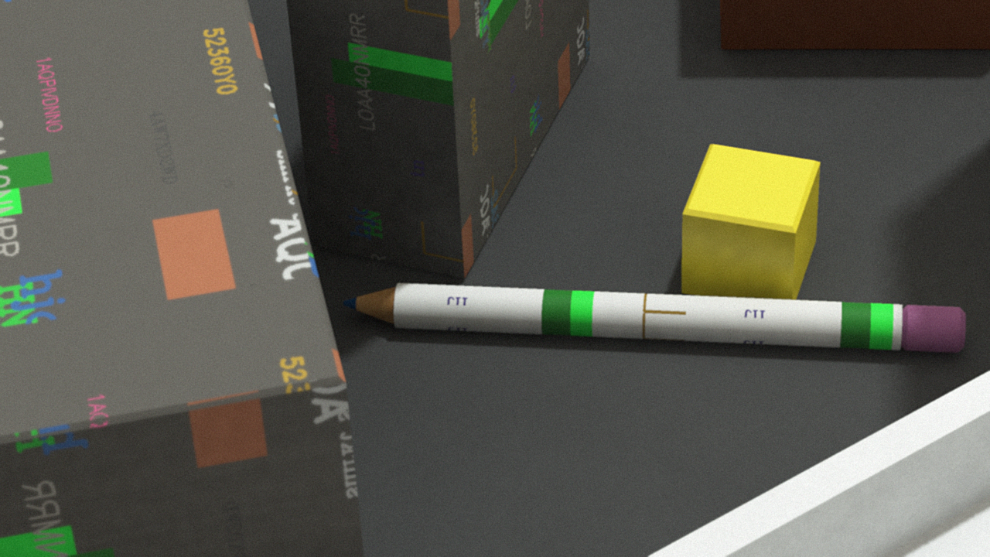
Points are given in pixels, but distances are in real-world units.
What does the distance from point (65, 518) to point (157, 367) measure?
0.026 meters

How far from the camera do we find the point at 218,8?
1.457 ft

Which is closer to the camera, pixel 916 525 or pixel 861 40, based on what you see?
pixel 916 525

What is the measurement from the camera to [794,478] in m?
0.423

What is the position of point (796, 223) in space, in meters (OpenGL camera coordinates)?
(0.054, 0.010, -0.475)

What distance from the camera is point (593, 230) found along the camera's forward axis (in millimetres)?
507

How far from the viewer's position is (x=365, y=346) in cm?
48.5

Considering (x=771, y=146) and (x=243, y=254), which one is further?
(x=771, y=146)

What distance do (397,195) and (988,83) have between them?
0.128m

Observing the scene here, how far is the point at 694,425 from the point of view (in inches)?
18.39

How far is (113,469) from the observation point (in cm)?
37.8

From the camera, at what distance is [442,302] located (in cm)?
48.3

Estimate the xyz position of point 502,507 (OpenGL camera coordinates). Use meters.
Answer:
(0.001, -0.039, -0.454)

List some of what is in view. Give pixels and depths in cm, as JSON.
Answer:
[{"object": "pen", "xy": [668, 317], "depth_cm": 47.8}]

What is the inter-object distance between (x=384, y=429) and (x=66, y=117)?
8.4cm

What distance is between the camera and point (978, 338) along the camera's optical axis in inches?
18.93

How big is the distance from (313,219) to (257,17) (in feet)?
0.255

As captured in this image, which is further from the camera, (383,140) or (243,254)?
(383,140)
